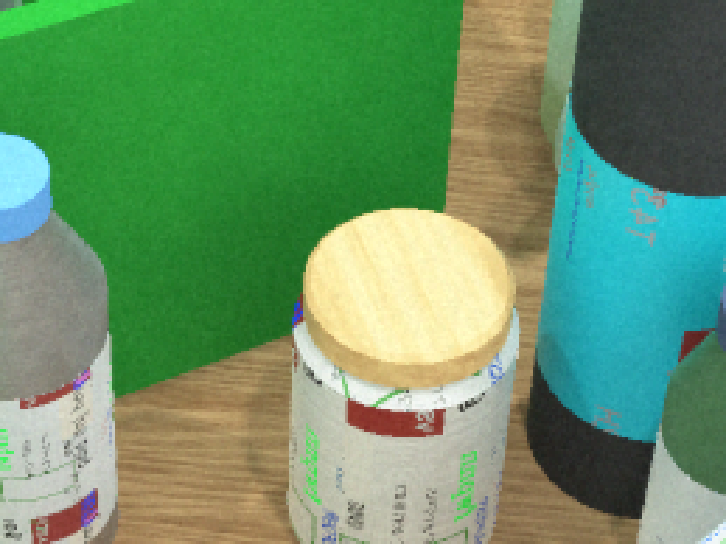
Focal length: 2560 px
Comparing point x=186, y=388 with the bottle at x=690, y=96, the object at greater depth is point x=186, y=388.
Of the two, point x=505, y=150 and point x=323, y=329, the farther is point x=505, y=150.
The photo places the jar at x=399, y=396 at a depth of 744mm.
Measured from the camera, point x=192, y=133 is 794mm away.
